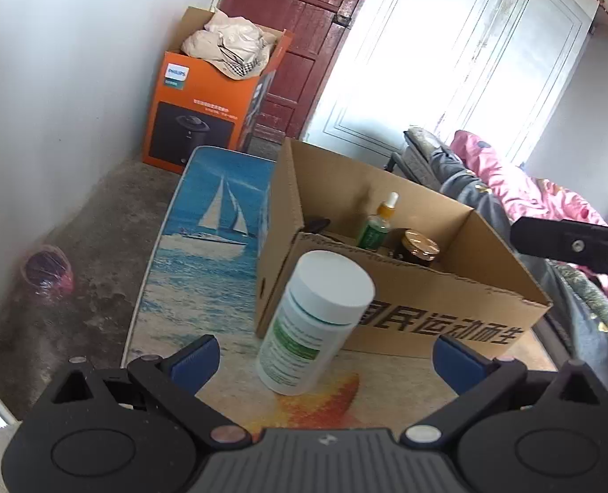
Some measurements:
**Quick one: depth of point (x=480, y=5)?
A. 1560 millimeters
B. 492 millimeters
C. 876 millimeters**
A. 1560 millimeters

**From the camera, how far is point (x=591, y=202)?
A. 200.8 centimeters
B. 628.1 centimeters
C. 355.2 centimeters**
A. 200.8 centimeters

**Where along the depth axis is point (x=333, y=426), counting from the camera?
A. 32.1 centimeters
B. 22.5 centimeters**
B. 22.5 centimeters

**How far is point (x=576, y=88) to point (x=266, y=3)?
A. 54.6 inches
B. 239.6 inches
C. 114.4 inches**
C. 114.4 inches

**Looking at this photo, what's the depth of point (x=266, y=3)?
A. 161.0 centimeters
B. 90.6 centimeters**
A. 161.0 centimeters

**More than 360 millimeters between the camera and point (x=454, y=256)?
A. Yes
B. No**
A. Yes

